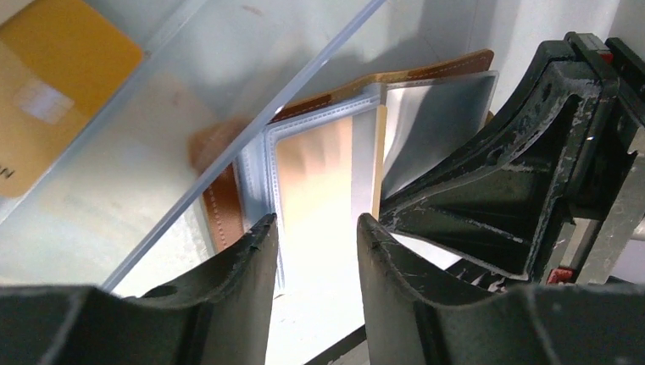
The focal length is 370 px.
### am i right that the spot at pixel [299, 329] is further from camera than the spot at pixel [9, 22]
yes

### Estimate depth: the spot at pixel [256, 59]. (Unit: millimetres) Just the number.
126

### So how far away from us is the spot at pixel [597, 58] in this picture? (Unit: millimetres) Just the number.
137

